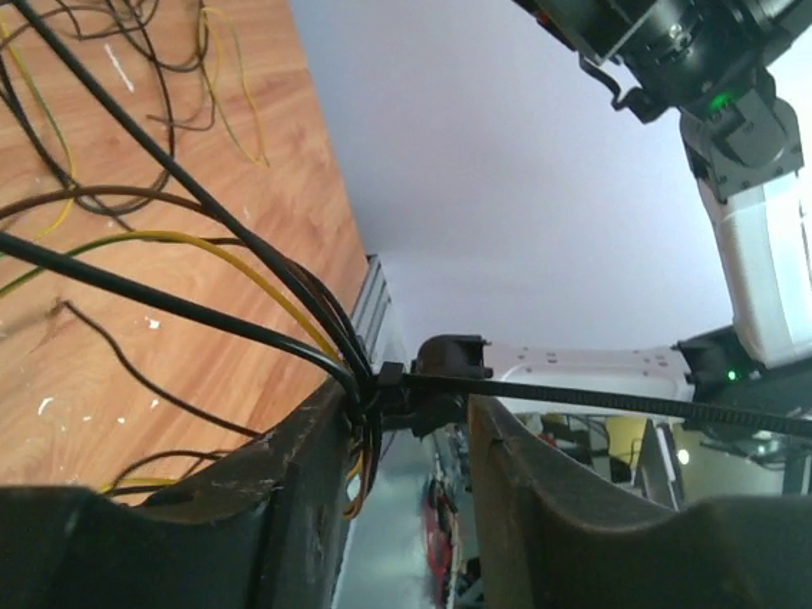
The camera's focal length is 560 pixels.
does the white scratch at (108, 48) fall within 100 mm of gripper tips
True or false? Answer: false
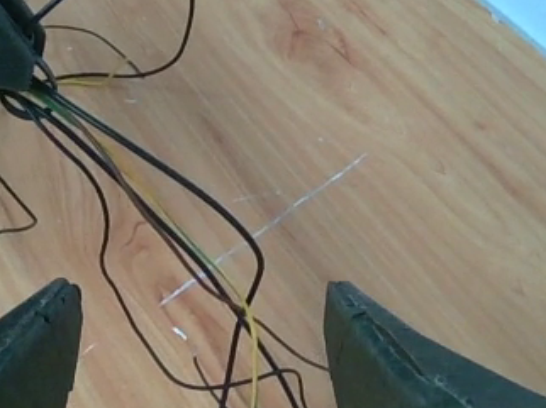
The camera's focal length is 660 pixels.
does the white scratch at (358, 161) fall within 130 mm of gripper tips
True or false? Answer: false
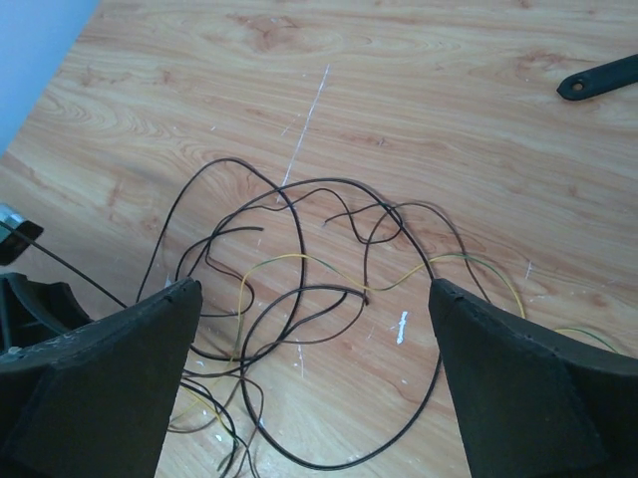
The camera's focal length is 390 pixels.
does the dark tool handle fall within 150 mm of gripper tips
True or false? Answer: false
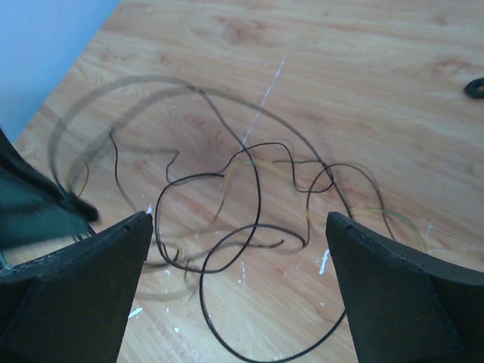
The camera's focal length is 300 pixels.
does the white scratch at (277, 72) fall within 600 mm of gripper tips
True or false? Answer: true
